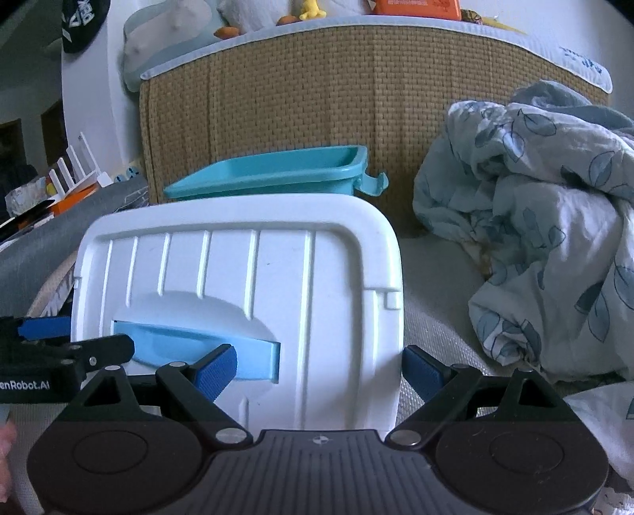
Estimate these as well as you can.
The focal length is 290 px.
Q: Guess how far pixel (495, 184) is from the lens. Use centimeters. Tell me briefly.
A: Roughly 30.2 cm from the viewpoint.
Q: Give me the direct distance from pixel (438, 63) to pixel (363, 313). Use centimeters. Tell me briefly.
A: Just about 54.4 cm.
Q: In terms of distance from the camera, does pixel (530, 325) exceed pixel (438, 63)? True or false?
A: false
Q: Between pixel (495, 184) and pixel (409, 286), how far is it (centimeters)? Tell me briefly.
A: About 17.3 cm, straight-line.
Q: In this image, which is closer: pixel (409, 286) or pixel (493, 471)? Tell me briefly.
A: Pixel (493, 471).
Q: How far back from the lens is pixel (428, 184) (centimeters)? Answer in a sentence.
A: I'd estimate 40.5 cm.
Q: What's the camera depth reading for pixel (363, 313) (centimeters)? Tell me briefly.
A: 13.3 cm or so.
